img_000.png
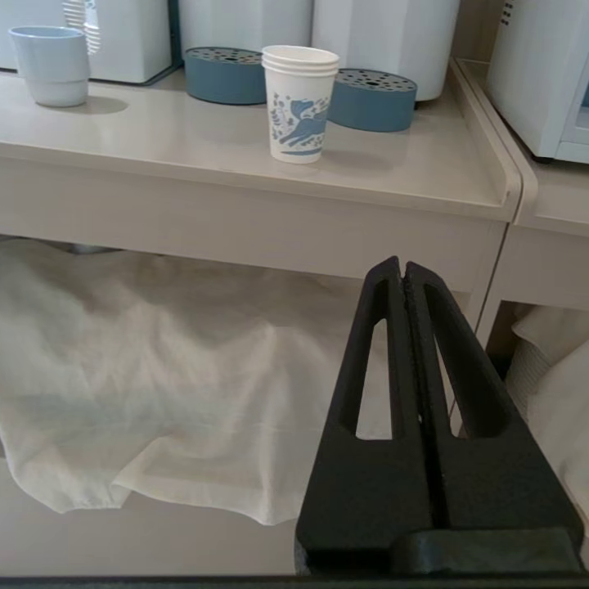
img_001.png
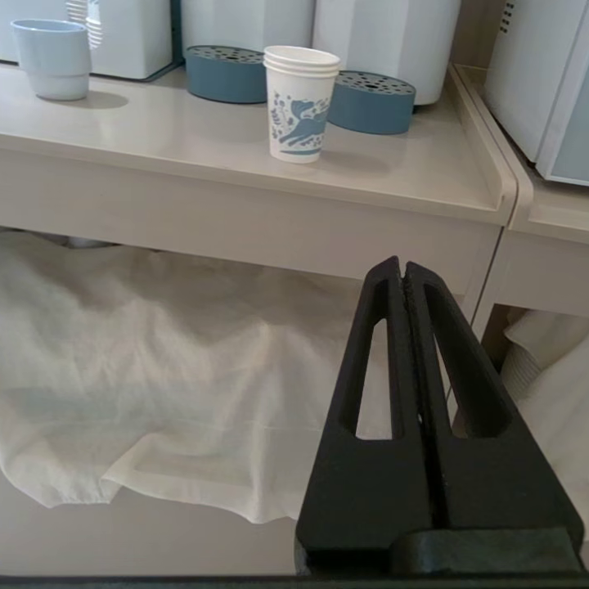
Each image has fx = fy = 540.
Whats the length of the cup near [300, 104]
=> approx. 11.4 cm
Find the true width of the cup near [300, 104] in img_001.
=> approx. 5.9 cm
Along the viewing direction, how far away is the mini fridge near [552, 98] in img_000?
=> approx. 58.5 cm
